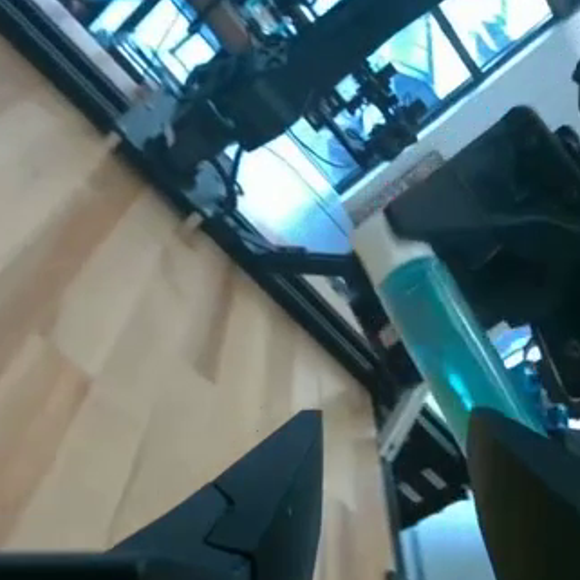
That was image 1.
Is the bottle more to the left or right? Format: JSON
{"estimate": "right"}
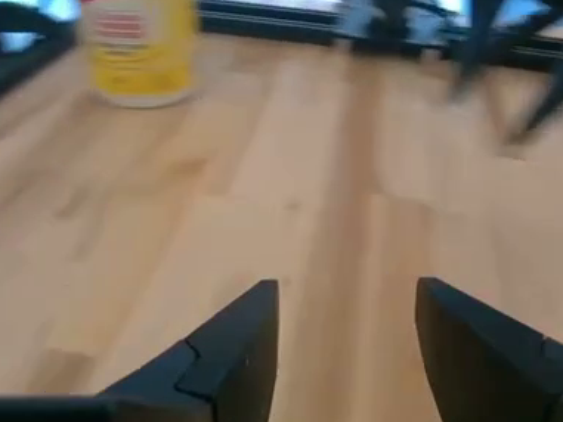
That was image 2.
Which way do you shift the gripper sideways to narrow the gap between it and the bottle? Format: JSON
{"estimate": "left"}
